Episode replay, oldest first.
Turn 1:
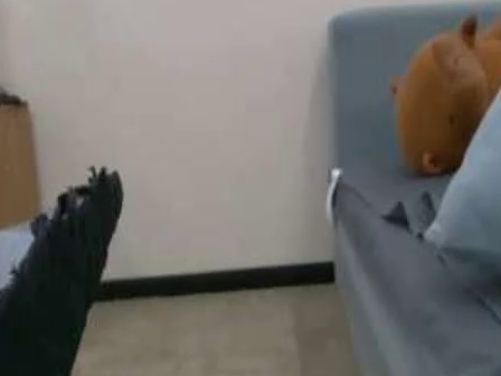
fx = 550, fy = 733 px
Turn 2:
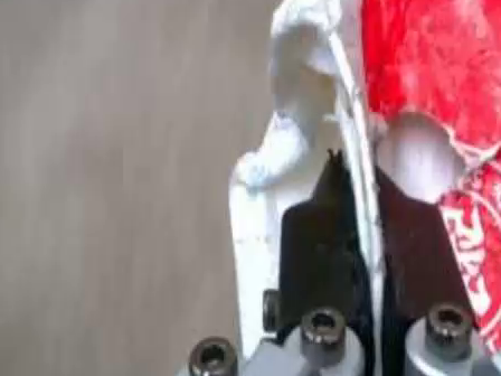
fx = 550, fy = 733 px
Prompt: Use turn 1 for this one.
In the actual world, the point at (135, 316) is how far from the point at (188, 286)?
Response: I get 0.17 m.

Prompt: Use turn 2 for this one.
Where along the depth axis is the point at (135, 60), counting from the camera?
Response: The depth is 0.64 m.

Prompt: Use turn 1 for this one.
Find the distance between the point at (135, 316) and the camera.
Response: About 1.49 m.

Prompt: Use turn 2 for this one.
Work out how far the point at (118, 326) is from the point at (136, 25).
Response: Somewhere around 0.33 m.

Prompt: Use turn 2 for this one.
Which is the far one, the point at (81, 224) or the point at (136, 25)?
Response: The point at (136, 25), it's more distant.

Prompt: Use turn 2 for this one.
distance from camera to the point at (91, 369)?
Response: Estimated at 0.43 m.

